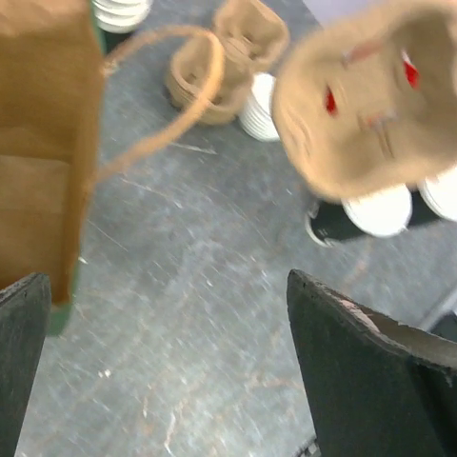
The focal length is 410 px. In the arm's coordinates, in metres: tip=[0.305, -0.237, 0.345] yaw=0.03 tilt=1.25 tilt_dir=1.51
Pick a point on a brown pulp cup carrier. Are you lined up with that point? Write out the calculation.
Brown pulp cup carrier: pixel (407, 83)
Going straight down, the gripper lands at: (84, 350)
Offset right in the image: about 0.148 m
Offset up in the image: about 0.129 m
Image right, in the arm's axes = (cos(yaw), sin(yaw)) = (cos(0.03), sin(0.03)) = (1.000, 0.030)
Image up, in the arm's axes = (-sin(yaw), cos(yaw)) = (-0.030, 1.000)
Move = offset right * image right + offset up * image up = 0.148 * (1.000, 0.030) + 0.129 * (-0.030, 1.000) = (0.144, 0.133) m
Target = tip + move = (0.305, -0.237) + (0.144, 0.133) = (0.449, -0.104) m
Length of the move = sqrt(0.144^2 + 0.133^2) = 0.196 m
Lined up (within 0.02 m)? 0.196 >= 0.02, so no
